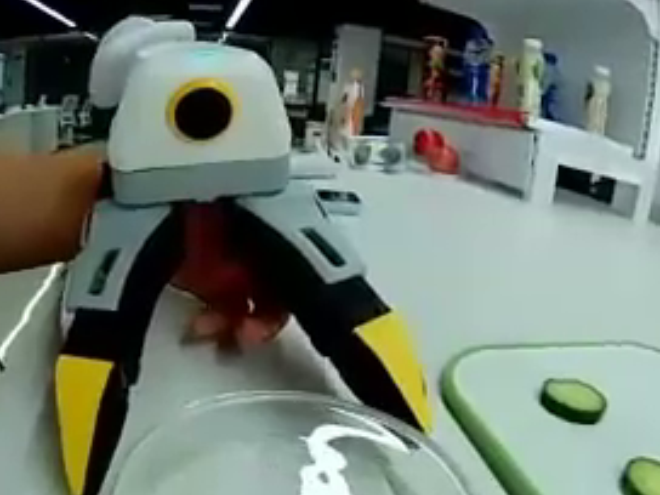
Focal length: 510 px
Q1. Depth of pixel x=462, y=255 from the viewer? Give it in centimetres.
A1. 46

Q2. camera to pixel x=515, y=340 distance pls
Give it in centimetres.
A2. 28

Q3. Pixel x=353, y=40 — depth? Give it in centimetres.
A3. 625

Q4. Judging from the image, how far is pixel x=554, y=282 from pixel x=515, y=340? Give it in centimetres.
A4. 16

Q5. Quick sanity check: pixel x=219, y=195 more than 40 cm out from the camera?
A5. Nope.

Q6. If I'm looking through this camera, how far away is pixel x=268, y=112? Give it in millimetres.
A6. 204

